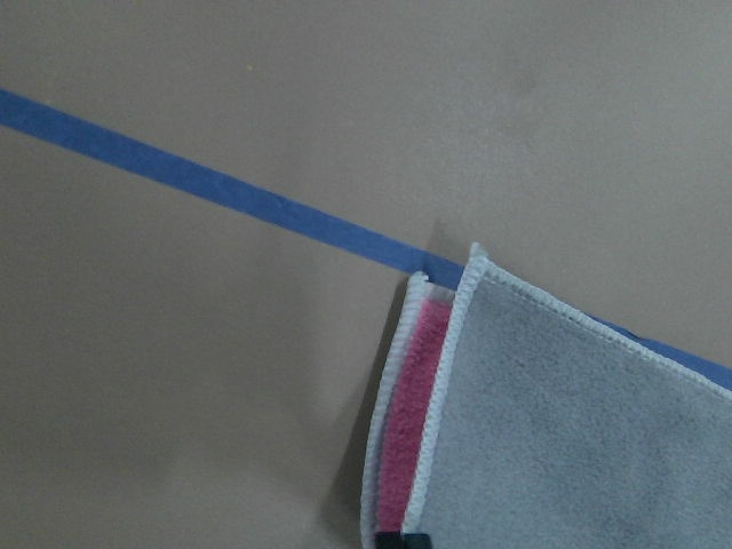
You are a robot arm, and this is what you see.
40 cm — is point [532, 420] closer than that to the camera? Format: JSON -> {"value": true}
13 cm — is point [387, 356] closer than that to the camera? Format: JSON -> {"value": false}
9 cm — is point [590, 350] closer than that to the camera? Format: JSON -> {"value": false}
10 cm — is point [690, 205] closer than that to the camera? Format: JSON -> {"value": false}
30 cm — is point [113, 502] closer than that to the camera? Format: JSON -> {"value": true}
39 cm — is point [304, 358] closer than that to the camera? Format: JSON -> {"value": true}
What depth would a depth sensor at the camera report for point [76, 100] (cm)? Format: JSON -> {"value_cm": 15.9}
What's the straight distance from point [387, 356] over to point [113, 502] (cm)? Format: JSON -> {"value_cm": 9.7}
